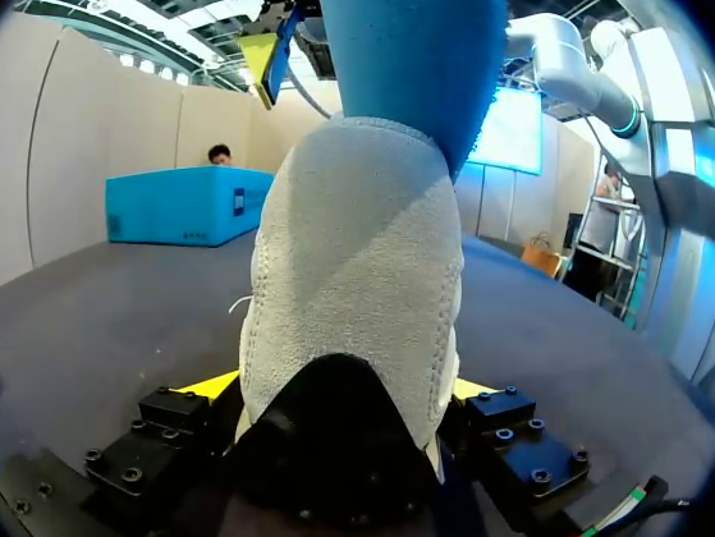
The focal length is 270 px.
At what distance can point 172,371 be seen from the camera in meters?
0.129

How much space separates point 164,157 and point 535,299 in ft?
8.497

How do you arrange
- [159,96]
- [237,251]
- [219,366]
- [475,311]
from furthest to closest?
1. [159,96]
2. [237,251]
3. [475,311]
4. [219,366]

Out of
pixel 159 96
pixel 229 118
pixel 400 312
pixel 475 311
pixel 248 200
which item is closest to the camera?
pixel 400 312

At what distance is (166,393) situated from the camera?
69 millimetres

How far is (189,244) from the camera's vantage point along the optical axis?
0.412 meters

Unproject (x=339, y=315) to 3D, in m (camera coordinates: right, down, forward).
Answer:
(-0.005, 0.012, 0.070)

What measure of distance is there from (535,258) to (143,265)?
1964mm

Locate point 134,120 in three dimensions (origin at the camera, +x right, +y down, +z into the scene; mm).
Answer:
(-1659, -1151, 1295)

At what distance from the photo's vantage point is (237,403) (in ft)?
0.293

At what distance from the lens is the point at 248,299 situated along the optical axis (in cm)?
24.4

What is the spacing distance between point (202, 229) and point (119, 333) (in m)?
0.295

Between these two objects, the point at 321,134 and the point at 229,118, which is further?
the point at 229,118

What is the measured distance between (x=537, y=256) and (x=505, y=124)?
964 mm

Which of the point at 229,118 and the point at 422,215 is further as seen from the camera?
the point at 229,118

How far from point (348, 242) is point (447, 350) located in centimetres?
4.3

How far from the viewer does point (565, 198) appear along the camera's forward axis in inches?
69.93

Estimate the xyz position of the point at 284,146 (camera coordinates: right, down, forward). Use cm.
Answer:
(-68.2, -117.8, 234.5)

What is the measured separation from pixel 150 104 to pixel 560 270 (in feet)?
10.869

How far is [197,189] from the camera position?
0.383m

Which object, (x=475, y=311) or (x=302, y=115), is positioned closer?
(x=475, y=311)

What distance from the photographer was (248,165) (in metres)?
2.427

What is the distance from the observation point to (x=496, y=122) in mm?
1580
